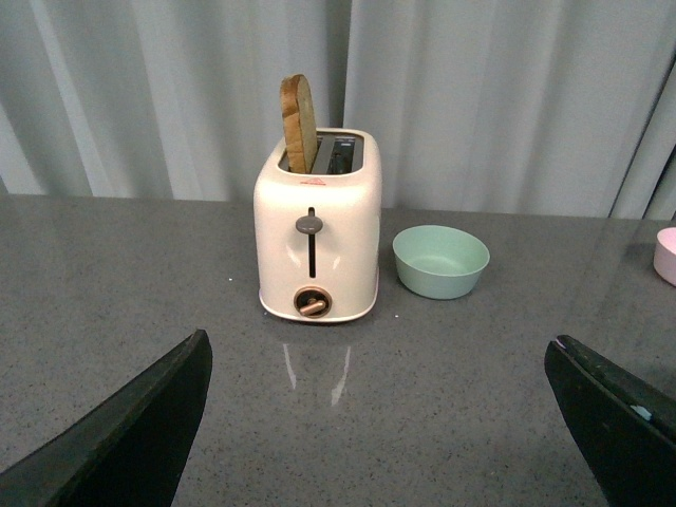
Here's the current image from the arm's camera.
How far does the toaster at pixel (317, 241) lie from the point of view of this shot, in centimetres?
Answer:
39.9 centimetres, roughly.
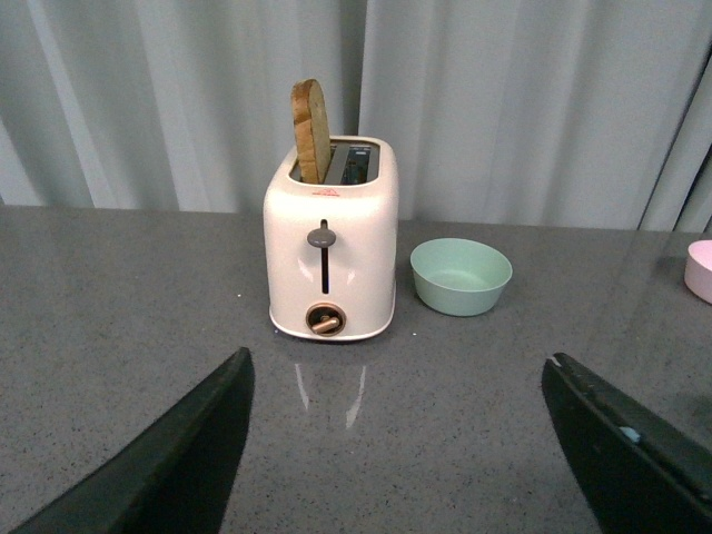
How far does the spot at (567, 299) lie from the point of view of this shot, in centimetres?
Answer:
55.2 centimetres, roughly.
